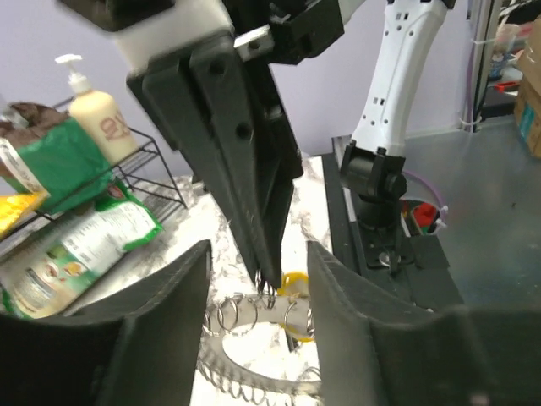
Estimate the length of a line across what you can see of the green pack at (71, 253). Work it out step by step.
Physical size ≈ 9.0 cm
Endpoints: (58, 239), (97, 280)
Apparent size = √((97 − 58)² + (280 − 239)²) = 57 px
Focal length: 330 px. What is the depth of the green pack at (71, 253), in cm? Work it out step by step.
Distance from the camera = focal length × physical size ÷ apparent size = 330 × 9.0 ÷ 57 = 52.1 cm
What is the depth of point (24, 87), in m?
0.74
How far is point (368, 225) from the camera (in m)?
0.54
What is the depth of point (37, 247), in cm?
51.5
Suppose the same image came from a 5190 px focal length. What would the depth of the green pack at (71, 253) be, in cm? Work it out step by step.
Distance from the camera = focal length × physical size ÷ apparent size = 5190 × 9.0 ÷ 57 = 819.5 cm
